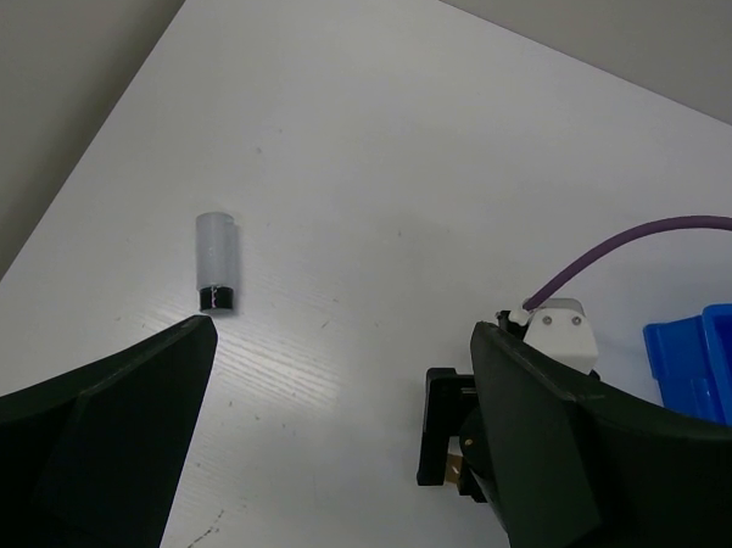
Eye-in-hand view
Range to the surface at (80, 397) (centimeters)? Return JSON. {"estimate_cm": 8.1}
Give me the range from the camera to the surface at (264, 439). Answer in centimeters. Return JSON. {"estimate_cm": 42.0}
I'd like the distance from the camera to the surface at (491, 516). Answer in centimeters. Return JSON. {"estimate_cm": 42.9}
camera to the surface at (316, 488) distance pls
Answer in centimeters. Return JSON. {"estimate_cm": 41.5}
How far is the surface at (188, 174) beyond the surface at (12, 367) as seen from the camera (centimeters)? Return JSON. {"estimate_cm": 6.9}
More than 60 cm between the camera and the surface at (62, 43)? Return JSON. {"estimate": false}
